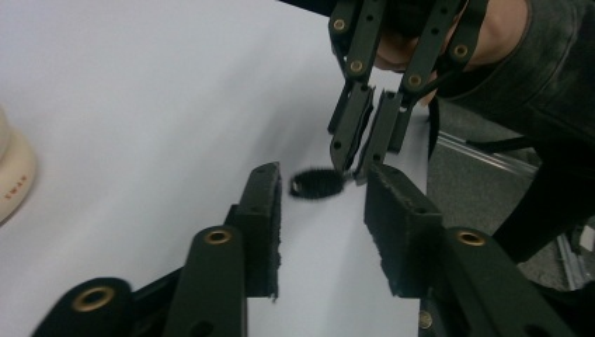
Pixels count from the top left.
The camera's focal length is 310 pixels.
What distance separates the spot at pixel (x=275, y=304) from the camera? Round it. Don't use digits.
eight inches
What distance is the spot at pixel (x=28, y=31) from the camera at? Round it. Don't use digits.
twelve inches
Give the depth of the spot at pixel (x=469, y=136) relative to the camera. Round it. Don't use digits.
fifty inches
What is the depth value of the spot at pixel (x=547, y=229)? Round it. Don't use digits.
fifteen inches
Where along the depth axis is the spot at pixel (x=80, y=240), counting from the camera? Round it. Don't use digits.
eight inches
What's the camera depth reading for the spot at pixel (x=409, y=79)? Round it. Don't use digits.
six inches
